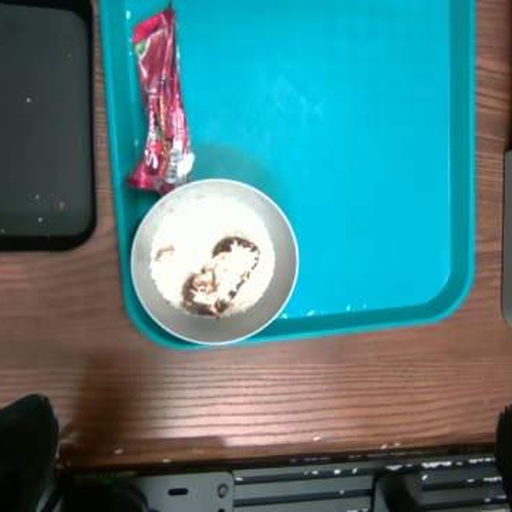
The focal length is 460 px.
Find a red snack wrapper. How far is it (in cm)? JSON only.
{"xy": [161, 171], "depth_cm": 32.7}
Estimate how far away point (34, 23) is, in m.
0.330
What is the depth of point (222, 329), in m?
0.350
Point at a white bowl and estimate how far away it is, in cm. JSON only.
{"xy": [199, 329], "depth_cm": 34.6}
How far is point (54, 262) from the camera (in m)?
0.350
